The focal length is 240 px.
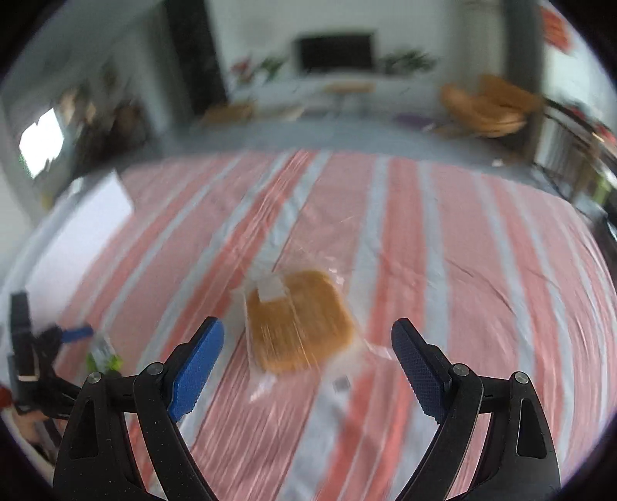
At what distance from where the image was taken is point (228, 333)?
21.8 cm

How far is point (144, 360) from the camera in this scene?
20.0 centimetres

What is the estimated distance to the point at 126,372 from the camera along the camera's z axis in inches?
7.45

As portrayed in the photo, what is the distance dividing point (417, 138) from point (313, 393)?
214.2 centimetres

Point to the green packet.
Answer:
(102, 357)

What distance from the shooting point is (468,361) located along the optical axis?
0.163 m

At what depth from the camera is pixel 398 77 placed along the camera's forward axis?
1.937 meters

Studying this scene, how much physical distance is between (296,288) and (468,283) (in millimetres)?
189

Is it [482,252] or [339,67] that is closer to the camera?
[482,252]

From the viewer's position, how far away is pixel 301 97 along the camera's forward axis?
2338 mm

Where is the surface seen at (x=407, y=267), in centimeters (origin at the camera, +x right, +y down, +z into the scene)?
(11.1, 1.4, 24.3)

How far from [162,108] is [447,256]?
15.960 feet

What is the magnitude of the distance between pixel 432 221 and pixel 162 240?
0.402 meters

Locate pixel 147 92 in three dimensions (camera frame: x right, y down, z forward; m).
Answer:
(-2.763, -2.857, 2.747)

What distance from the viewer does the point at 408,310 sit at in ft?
0.690

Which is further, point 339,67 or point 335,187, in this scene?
point 339,67

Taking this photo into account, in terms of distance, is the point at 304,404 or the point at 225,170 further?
the point at 225,170

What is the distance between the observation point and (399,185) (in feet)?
1.136
